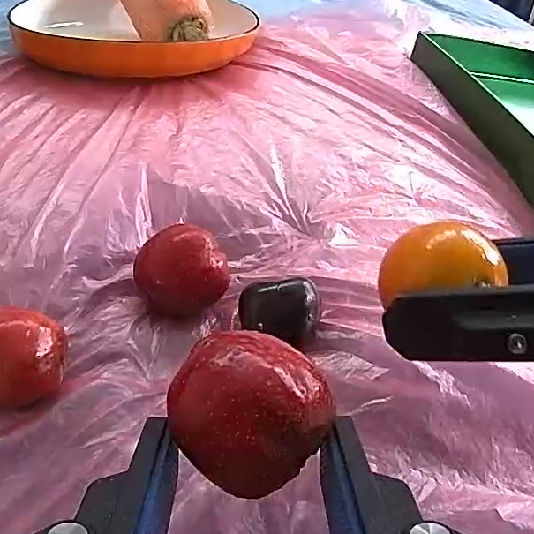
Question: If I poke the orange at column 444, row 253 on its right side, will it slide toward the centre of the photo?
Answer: yes

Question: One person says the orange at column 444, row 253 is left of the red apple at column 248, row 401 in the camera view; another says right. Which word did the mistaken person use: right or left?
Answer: left

